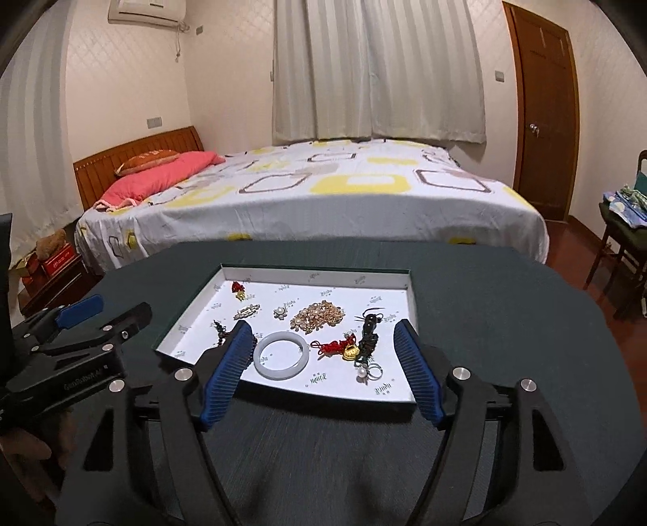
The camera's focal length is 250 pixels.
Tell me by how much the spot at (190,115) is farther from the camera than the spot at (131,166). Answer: 0.74 m.
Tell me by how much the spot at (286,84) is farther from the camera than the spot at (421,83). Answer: 0.20 m.
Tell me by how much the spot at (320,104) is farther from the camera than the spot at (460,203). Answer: 1.08 m.
